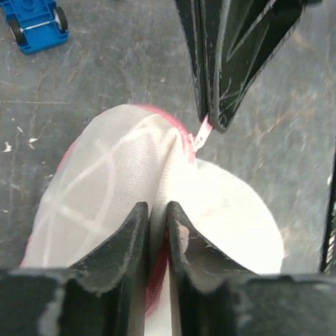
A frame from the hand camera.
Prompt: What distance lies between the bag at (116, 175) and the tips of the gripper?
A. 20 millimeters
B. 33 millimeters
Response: B.

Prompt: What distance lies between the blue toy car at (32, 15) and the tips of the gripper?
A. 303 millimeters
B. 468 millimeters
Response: A.

